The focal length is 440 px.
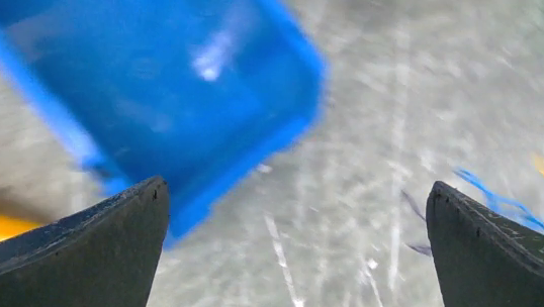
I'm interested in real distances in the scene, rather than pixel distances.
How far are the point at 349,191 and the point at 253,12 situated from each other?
0.195m

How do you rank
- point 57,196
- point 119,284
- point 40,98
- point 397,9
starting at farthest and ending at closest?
point 397,9 → point 57,196 → point 40,98 → point 119,284

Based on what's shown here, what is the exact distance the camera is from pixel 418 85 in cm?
44.6

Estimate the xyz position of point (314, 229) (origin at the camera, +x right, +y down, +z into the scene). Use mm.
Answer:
(40, 69, 399)

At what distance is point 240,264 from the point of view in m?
0.375

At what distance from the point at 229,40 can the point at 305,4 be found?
9.4cm

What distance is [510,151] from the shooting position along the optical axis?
487 mm

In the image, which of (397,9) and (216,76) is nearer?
(216,76)

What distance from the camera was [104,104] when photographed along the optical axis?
0.342 meters

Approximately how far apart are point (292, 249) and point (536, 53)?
396 mm

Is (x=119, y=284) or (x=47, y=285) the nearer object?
(x=47, y=285)

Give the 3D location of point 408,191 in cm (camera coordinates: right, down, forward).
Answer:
(13.9, 3.9, 43.6)

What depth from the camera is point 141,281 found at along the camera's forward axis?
13.1 centimetres

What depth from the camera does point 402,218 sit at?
43.3cm

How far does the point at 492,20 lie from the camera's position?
48.7 centimetres

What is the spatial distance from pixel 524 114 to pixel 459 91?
0.344 feet

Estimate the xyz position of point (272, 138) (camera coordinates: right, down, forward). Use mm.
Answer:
(1, -11, 331)

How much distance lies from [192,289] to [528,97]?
439 mm

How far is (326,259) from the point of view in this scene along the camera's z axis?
402 millimetres

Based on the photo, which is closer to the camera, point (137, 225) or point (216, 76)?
point (137, 225)

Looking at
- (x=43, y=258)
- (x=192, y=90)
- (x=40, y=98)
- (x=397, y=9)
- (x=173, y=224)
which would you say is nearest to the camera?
(x=43, y=258)

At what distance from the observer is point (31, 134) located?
1.076 feet

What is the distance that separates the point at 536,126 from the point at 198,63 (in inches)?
16.21
